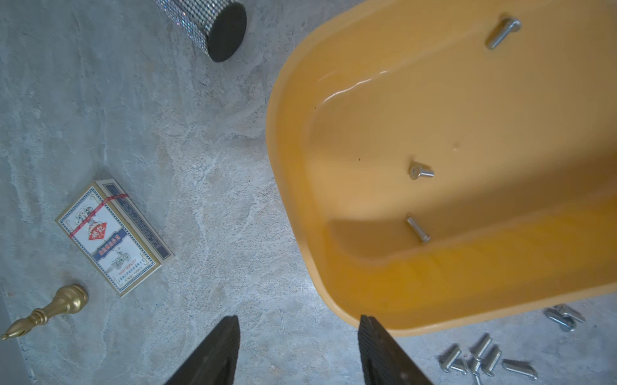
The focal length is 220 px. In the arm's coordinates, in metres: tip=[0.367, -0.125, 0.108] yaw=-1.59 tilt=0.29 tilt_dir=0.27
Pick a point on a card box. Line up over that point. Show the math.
Card box: at (113, 236)
Going straight down, the gripper lands at: (311, 239)
Gap right in the picture ≈ -0.171 m
Gap up in the picture ≈ 0.003 m
Picture right, in the arm's axes = (cos(yaw), sin(yaw)) = (cos(-1.59), sin(-1.59)) = (-0.019, -1.000)
Picture up, in the arm's axes = (-sin(yaw), cos(yaw)) = (1.000, -0.019)
Move = gap right × picture right + gap up × picture up = -0.171 × (-0.019, -1.000) + 0.003 × (1.000, -0.019) = (0.006, 0.171) m
Goal = tip + move = (0.367, -0.125) + (0.006, 0.171) = (0.373, 0.046) m
Length of the move = √(0.006² + 0.171²) = 0.171 m
Lined up before the move (within 0.02 m)? 0.171 ≥ 0.02, so no
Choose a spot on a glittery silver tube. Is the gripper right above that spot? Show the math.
Glittery silver tube: at (207, 23)
Going straight down, the gripper lands at: (311, 239)
Gap right in the picture ≈ -0.062 m
Gap up in the picture ≈ 0.140 m
Picture right, in the arm's axes = (cos(yaw), sin(yaw)) = (cos(-1.59), sin(-1.59)) = (-0.019, -1.000)
Picture up, in the arm's axes = (-sin(yaw), cos(yaw)) = (1.000, -0.019)
Move = gap right × picture right + gap up × picture up = -0.062 × (-0.019, -1.000) + 0.140 × (1.000, -0.019) = (0.141, 0.059) m
Goal = tip + move = (0.367, -0.125) + (0.141, 0.059) = (0.508, -0.066) m
Length of the move = √(0.141² + 0.059²) = 0.153 m
Lined up (within 0.02 m)? 0.153 ≥ 0.02, so no
